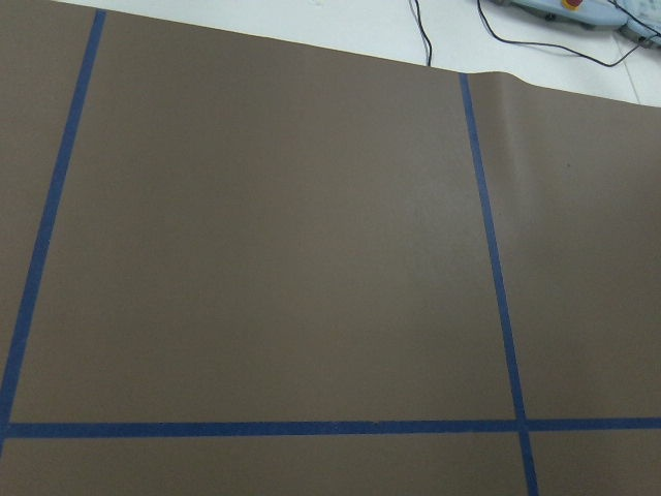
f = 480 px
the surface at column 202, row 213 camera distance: 15.5 in
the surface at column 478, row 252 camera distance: 17.5 in
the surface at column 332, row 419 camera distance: 14.2 in
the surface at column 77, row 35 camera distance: 16.8 in
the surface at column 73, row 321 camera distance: 13.4 in
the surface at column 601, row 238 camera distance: 19.1 in
